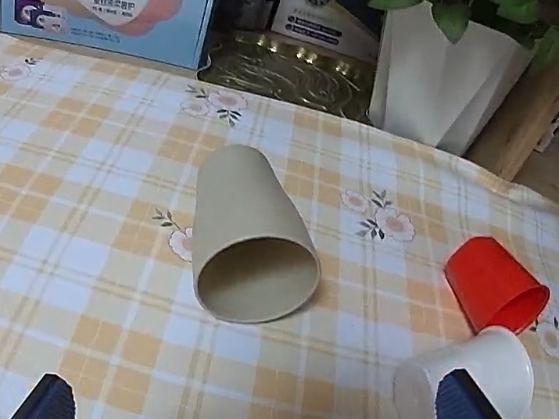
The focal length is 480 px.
If a sheet were pulled sideways across the picture so it covered the beige cup located at (253, 256) before the red cup located at (496, 291), which side would it come from, left or right?
a. left
b. right
Answer:
a
If a robot that mixes up left and right were told to grab the one on the left in this view, which of the red cup located at (496, 291) or the beige cup located at (253, 256) would it grab?
a. the beige cup
b. the red cup
Answer:
b
